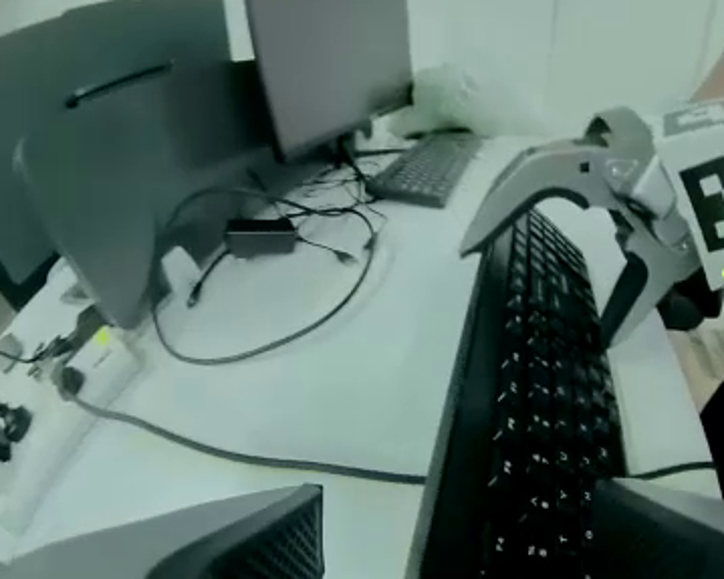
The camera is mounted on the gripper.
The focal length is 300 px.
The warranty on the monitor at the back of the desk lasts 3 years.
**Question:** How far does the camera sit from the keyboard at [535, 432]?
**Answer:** 4.6 inches

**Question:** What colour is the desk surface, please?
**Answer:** White

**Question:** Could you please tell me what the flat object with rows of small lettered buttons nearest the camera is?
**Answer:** A computer keyboard

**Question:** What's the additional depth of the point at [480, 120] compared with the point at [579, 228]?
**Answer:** 17.6 inches

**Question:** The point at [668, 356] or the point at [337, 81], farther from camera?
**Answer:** The point at [337, 81]

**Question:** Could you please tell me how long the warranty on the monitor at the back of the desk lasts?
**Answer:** 3 years

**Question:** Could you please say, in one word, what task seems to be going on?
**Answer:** Grasping

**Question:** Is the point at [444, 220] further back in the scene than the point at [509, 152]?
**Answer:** Nope

